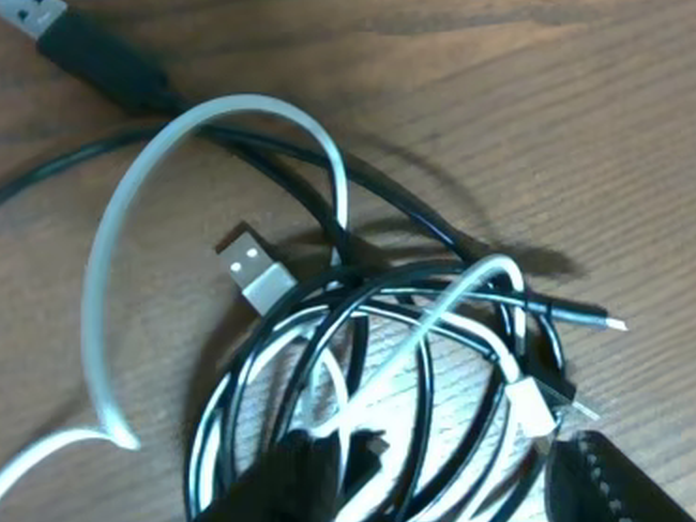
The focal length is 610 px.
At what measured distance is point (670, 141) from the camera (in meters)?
0.196

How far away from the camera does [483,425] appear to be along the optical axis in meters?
0.196

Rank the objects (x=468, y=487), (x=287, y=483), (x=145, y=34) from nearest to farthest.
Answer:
(x=287, y=483) → (x=145, y=34) → (x=468, y=487)

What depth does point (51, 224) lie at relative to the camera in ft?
0.591

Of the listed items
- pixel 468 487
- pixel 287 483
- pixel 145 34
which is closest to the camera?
pixel 287 483

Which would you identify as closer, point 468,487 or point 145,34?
point 145,34

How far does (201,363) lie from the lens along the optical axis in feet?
0.616

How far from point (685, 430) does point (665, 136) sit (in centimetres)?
10.8

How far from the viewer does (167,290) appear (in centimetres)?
18.5

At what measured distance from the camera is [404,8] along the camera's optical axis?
18.3 cm

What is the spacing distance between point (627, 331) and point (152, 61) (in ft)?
0.565

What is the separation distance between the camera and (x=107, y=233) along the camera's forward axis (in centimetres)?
18.2

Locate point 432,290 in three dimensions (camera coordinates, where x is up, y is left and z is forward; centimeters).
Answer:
(-0.9, -2.5, 18.0)

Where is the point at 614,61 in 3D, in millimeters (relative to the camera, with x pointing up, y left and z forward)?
(67, -89, 191)

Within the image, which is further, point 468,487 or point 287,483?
point 468,487

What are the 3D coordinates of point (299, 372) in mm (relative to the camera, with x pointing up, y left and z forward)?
(-31, 13, 173)

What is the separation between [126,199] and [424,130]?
8.8cm

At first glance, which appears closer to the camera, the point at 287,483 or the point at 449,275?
the point at 287,483

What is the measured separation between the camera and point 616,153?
0.638ft

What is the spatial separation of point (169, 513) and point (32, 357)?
0.195 feet

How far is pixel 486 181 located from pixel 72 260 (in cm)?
12.2

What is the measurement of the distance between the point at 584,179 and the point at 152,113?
13.4 centimetres

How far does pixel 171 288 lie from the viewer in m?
0.185
